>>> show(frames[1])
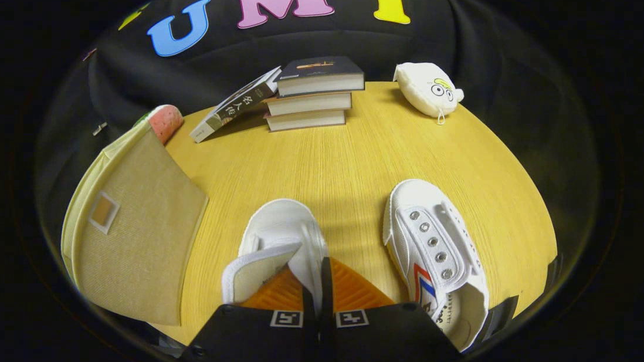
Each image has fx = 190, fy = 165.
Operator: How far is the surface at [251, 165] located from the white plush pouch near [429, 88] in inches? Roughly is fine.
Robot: 16
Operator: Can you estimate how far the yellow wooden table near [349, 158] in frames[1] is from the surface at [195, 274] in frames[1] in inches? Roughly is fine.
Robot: 12
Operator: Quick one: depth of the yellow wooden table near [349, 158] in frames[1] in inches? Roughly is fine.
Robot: 12
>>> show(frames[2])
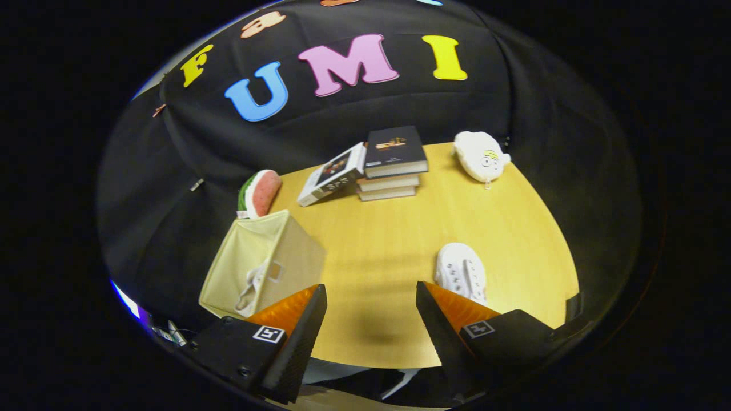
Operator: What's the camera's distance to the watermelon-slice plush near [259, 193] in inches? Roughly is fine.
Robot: 24
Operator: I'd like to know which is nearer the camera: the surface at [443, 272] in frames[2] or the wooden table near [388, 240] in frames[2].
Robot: surface at [443, 272] in frames[2]
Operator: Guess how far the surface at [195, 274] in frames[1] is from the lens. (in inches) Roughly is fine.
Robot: 7
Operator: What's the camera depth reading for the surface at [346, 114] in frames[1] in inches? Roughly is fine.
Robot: 16
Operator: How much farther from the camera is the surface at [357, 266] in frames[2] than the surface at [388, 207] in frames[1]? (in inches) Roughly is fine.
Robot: 8
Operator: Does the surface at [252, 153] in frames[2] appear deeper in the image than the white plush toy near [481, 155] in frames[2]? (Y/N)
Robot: Y
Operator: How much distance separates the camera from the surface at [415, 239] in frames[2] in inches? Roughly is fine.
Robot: 17
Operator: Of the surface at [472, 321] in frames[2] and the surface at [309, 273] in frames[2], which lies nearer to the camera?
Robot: surface at [472, 321] in frames[2]
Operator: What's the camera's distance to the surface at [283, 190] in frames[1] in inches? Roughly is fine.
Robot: 11
